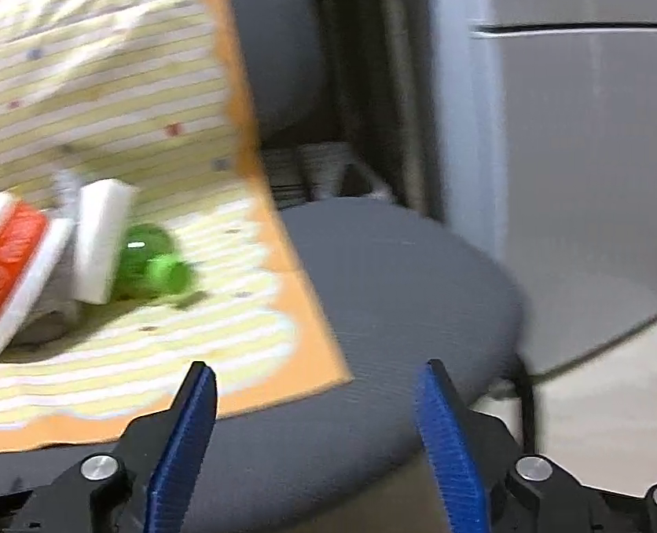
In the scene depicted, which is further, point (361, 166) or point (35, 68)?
point (361, 166)

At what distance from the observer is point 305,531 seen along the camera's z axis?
2.172ft

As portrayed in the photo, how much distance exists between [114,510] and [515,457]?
0.240ft

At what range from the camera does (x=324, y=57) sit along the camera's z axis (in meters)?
0.538

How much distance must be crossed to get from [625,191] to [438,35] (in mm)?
391

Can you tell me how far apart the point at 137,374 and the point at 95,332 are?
8.4 cm

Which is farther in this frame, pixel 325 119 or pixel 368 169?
pixel 325 119

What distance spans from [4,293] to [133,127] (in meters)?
0.256

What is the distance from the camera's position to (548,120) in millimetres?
580

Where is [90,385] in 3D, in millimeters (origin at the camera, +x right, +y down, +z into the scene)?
(-161, 82, 296)

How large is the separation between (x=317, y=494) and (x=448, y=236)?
23.4 cm

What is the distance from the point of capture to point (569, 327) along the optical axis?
0.786 metres

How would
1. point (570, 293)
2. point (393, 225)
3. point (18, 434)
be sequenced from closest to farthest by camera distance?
point (18, 434) < point (393, 225) < point (570, 293)

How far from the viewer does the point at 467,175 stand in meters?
0.697

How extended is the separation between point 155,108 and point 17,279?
0.262 m

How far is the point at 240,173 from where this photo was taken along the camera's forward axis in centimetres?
55.9

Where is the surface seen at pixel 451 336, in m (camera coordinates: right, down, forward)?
(0.075, 0.042, 0.286)

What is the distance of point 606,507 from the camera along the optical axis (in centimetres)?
7.0

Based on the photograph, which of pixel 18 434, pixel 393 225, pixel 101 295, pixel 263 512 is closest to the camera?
pixel 263 512

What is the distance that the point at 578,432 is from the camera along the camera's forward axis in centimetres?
71.6

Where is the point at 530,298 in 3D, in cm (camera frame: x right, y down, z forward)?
(31.9, 5.2, 72.1)

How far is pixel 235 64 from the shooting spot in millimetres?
502

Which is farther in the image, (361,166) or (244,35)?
(361,166)
